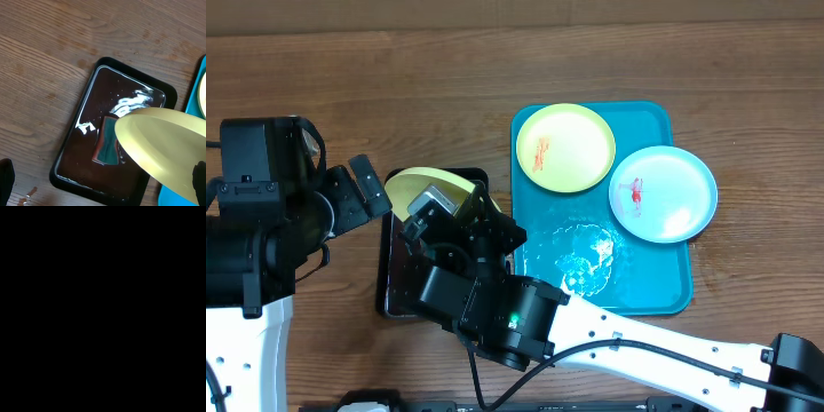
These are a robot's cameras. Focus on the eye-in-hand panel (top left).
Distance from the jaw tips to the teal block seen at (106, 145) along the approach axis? 24.6 cm.
